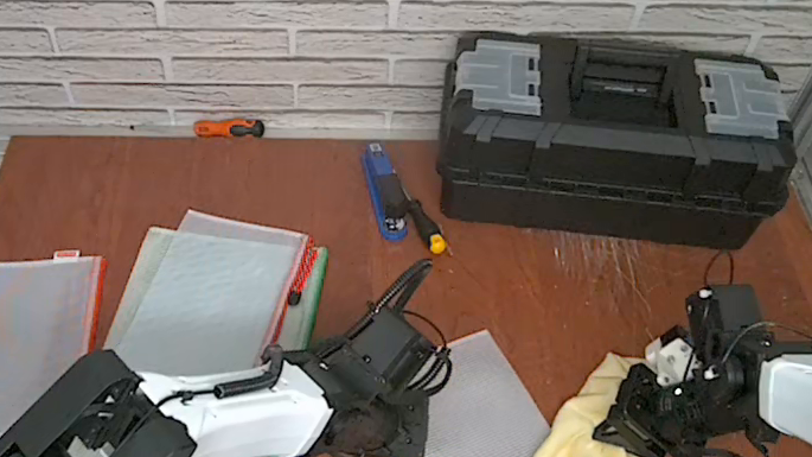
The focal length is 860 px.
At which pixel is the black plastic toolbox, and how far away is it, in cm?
(542, 131), 100.3 cm
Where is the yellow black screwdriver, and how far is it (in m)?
(435, 239), 1.093 m
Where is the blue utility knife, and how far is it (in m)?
(388, 190), 1.158 m
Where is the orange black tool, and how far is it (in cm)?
(202, 128), 123.7 cm
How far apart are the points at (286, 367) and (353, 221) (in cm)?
48.1
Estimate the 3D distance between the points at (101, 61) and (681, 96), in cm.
75.6
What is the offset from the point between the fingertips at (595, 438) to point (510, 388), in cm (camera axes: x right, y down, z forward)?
-7.9, -4.1, 6.7
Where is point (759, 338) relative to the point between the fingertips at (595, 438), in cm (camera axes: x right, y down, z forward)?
10.0, -12.8, -15.7
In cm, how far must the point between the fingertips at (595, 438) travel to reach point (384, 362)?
32.0
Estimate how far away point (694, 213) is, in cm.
102.1
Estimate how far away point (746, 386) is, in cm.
69.2
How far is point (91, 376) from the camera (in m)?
0.521
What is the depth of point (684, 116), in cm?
101.4
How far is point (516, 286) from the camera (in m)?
1.076
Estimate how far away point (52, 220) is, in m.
1.140
